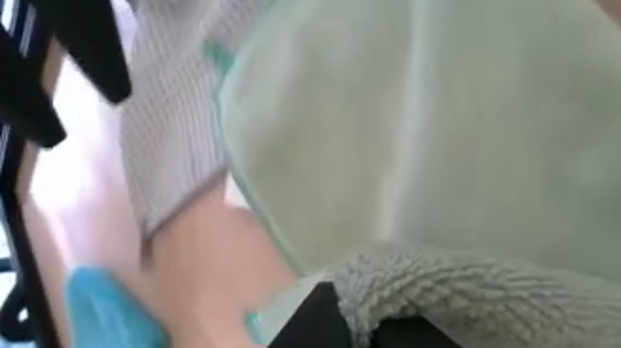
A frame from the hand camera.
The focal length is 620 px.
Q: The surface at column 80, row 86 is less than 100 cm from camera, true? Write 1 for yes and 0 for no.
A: 1
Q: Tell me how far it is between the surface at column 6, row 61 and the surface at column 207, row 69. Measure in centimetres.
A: 17.8 cm
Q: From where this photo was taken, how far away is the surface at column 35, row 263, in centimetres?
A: 65.8 cm
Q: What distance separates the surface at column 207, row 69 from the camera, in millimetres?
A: 380 mm
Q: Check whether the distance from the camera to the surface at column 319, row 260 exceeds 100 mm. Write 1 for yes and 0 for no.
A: 1
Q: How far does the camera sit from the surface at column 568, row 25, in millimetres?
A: 197 mm
